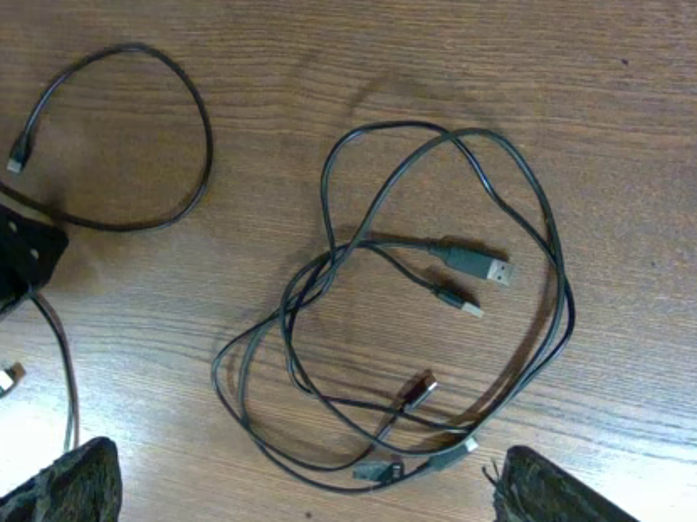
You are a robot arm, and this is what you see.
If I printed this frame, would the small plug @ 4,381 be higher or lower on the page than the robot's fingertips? higher
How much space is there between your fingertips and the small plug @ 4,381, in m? around 0.415 m
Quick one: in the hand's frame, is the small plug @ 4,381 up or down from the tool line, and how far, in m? 0.186 m down
